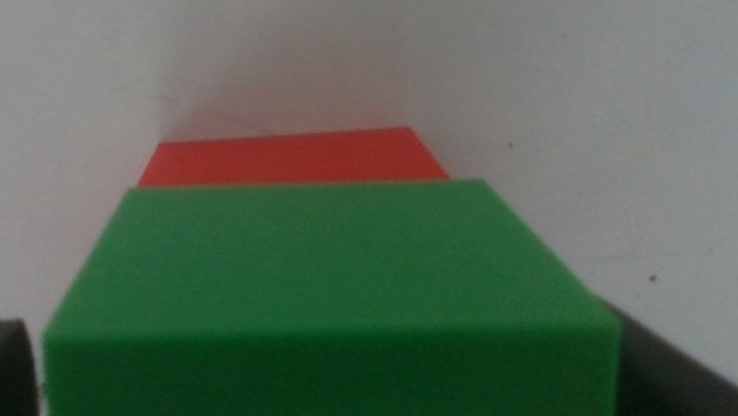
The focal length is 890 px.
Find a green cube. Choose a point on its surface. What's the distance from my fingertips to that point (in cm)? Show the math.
Where the fingertips would meet: pixel (302, 382), depth ≈ 11.9 cm
Green cube: pixel (327, 343), depth ≈ 8.7 cm
Ahead = object depth − fingertip depth = 8.7 − 11.9 = -3.2 cm
Right of the fingertips ≈ 0.1 cm
Down from the fingertips ≈ -1.2 cm
Straight-line distance = √(ahead² + right² + down²) = √((-3.2)² + 0.1² + (-1.2)²) = 3.4 cm
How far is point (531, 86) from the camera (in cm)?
17.1
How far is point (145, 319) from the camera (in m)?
0.088
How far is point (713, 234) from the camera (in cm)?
17.8
